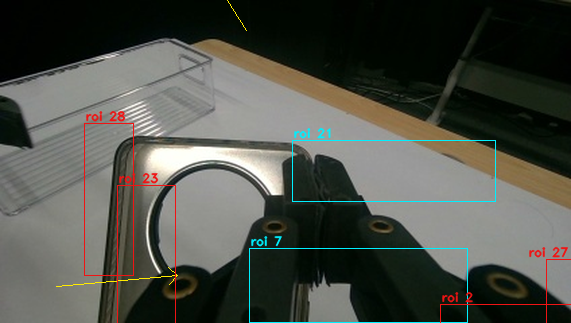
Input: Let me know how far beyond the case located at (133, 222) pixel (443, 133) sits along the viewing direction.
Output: Approx. 343 mm
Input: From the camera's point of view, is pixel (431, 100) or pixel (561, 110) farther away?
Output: Pixel (431, 100)
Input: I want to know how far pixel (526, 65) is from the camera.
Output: Approx. 1451 mm
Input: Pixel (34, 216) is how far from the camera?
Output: Approx. 264 mm
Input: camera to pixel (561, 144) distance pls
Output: Approx. 1539 mm
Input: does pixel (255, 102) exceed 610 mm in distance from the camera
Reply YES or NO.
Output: NO
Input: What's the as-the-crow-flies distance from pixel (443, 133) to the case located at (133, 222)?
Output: Approx. 454 mm
